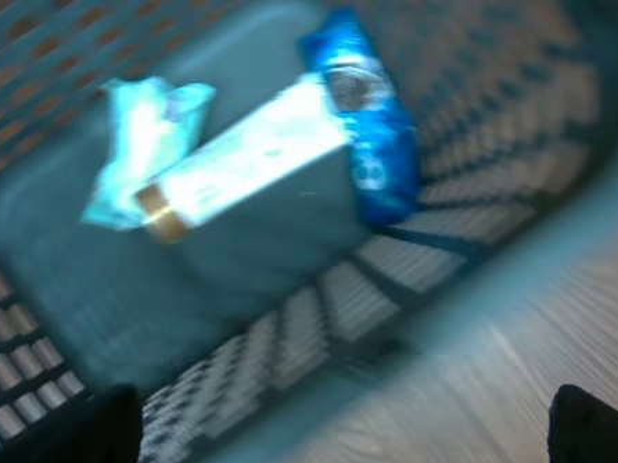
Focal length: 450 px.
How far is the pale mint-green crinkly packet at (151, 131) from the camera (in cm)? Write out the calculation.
Physical span ≈ 12.6 cm
Endpoints: (135, 227), (161, 78)
Span in pixels = sqrt((161 - 135)^2 + (227 - 78)^2) = 151 px
Depth = focal length * physical span / span in pixels = 450 * 12.6 / 151 = 37.5 cm
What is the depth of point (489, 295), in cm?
15.2
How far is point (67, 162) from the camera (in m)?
0.39
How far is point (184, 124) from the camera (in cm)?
37.3
